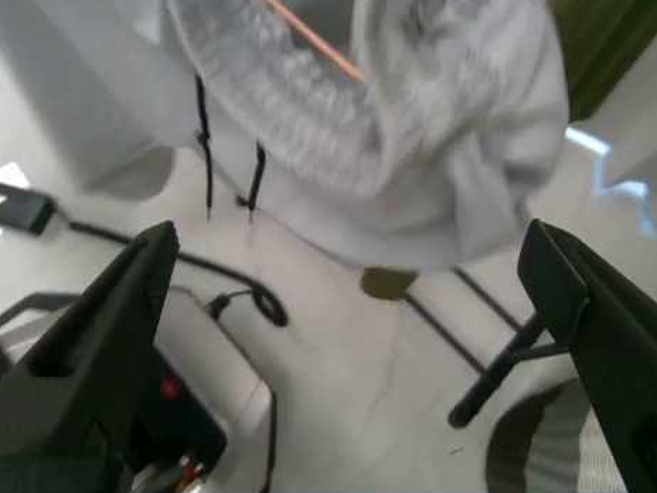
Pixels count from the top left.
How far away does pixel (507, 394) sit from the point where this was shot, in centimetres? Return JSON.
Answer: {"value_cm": 106.2}
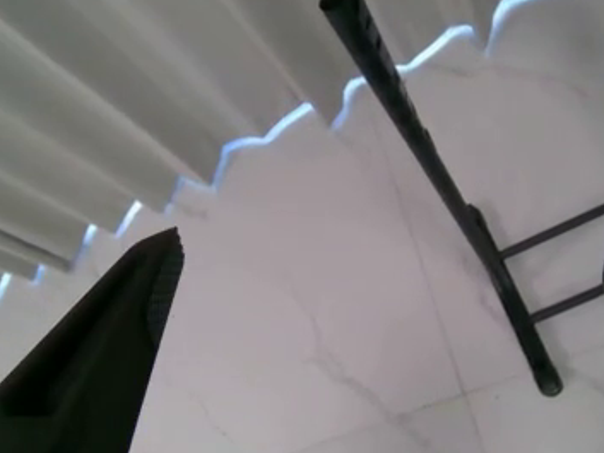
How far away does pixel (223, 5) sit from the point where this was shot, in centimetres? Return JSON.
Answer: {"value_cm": 116.7}
